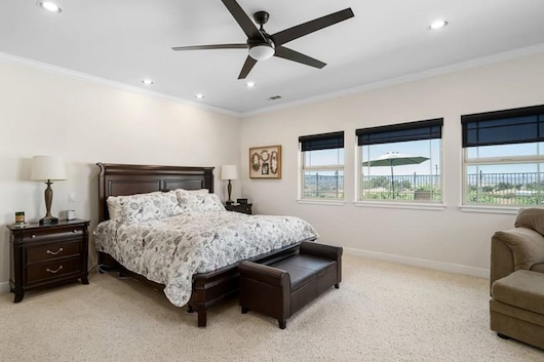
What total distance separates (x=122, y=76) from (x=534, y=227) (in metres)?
5.48

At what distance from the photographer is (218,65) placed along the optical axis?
148 inches

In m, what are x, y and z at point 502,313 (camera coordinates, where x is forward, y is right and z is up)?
(2.30, 1.87, -1.09)

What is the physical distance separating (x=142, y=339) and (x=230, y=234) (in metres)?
1.20

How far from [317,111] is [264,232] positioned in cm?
299

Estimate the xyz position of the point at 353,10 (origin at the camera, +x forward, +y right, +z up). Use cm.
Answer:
(267, 74, 155)

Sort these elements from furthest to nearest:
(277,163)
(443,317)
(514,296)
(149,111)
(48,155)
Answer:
1. (277,163)
2. (149,111)
3. (48,155)
4. (443,317)
5. (514,296)

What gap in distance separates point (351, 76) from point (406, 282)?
3016 millimetres

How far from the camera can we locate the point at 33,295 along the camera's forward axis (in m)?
3.02

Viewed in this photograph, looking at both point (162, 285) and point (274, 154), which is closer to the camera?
point (162, 285)

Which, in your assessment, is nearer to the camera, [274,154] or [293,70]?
[293,70]

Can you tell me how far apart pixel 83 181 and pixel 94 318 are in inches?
85.0

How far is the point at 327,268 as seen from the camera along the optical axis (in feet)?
10.1

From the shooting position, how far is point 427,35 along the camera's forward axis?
10.4 feet

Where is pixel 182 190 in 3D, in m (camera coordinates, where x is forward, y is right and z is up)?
(4.71, -1.56, -0.17)

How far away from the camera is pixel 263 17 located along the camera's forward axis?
104 inches

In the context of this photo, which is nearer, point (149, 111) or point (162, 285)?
point (162, 285)

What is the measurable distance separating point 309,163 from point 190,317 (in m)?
3.70

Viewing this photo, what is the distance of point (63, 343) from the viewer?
2.13 metres

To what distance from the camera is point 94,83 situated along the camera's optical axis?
4.06 meters

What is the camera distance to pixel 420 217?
4226mm

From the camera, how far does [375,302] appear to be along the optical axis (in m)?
3.00

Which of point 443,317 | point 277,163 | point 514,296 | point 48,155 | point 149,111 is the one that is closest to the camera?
point 514,296
